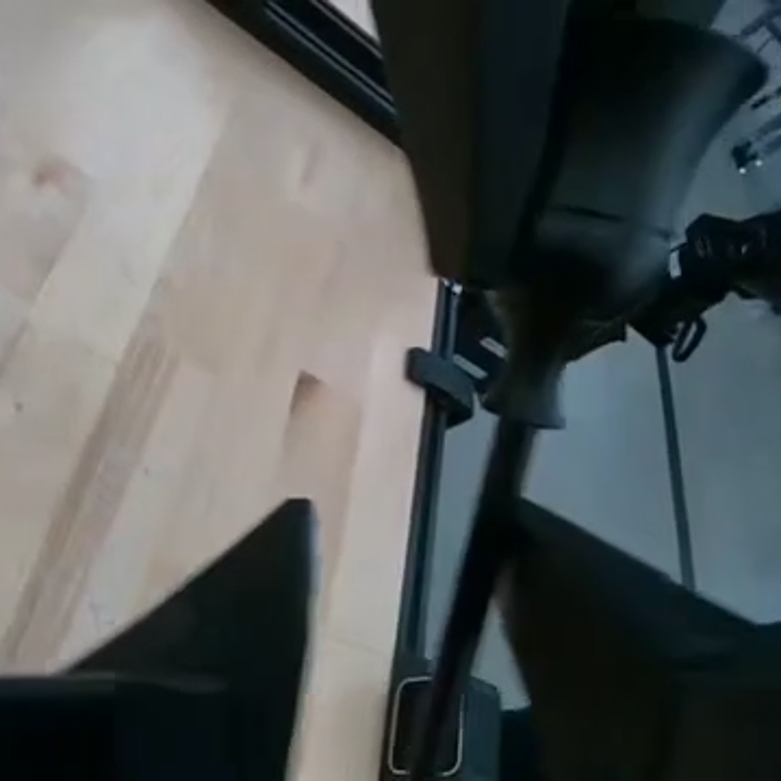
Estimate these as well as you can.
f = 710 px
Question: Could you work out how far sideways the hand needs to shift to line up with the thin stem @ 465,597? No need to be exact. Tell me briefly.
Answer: 9 mm right, approximately.

